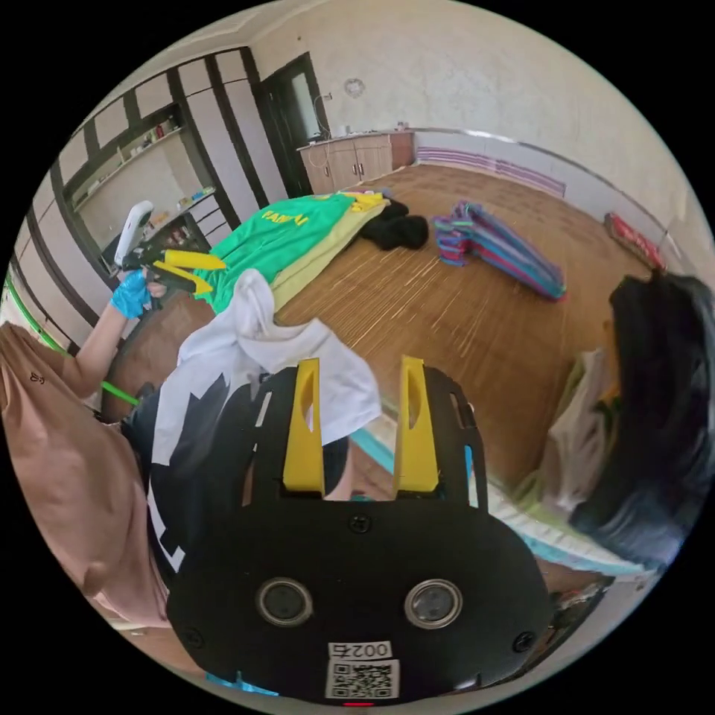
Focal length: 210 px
By my estimate, the surface at (332, 239) is 0.61 m from the camera.
A string stretched from the surface at (235, 188) to the surface at (431, 290) would measure 3.78 m.
In this image, the depth of the surface at (274, 179) is roughly 2.63 m.
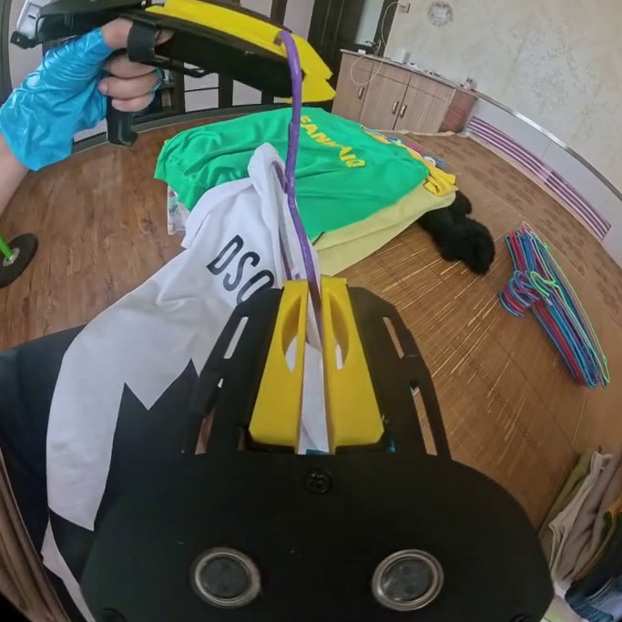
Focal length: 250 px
By my estimate, the surface at (244, 219) is 0.40 m from the camera.
A string stretched from the surface at (168, 89) to the surface at (509, 372) would measure 3.94 m.
In this image, the depth of the surface at (506, 213) is roughly 0.89 m.
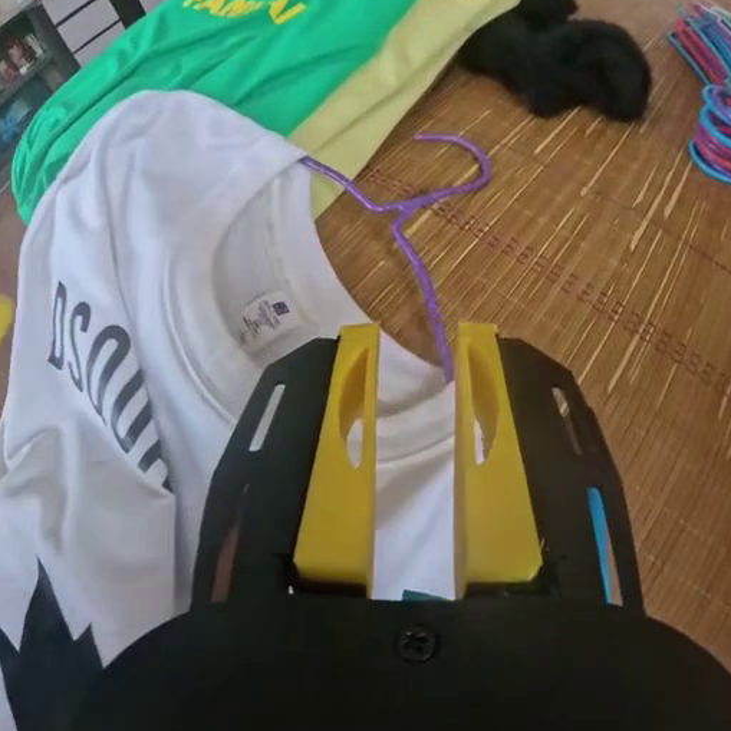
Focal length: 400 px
By my estimate, the surface at (675, 384) is 0.24 m from the camera.
A string stretched from the surface at (701, 98) to the surface at (609, 9) would measure 0.33 m.
In this image, the depth of the surface at (680, 89) is roughly 0.35 m.
